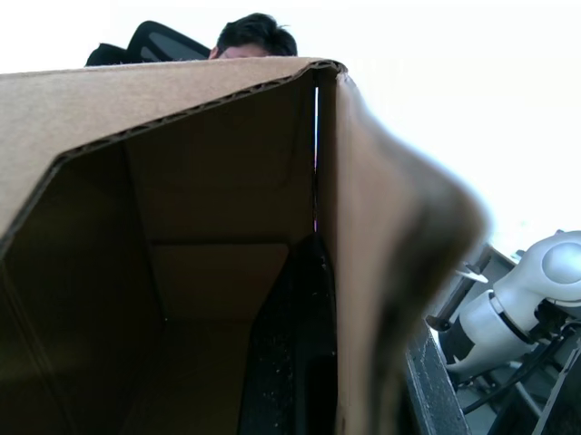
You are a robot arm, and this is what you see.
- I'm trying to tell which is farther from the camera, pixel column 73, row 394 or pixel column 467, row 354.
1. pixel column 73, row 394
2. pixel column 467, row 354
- 2
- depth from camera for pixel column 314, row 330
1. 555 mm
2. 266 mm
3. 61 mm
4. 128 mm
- 3
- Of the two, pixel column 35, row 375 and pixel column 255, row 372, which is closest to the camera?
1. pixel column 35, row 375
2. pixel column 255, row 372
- 2
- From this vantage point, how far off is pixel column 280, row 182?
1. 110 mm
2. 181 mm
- 1
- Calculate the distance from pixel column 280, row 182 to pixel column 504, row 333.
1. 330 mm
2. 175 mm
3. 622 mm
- 1
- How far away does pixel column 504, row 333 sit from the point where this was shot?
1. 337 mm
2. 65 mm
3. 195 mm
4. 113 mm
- 1
